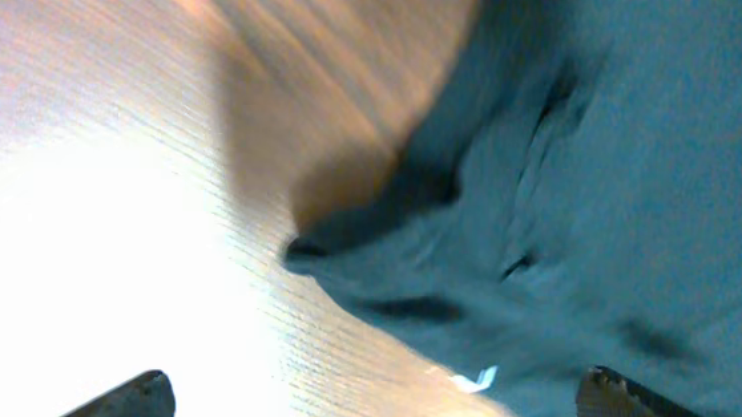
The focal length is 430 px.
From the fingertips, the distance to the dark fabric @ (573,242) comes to 19.7 cm.
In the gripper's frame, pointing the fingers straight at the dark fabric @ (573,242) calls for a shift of 11.6 cm right and 4.1 cm down.
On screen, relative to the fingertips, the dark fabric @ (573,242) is higher.
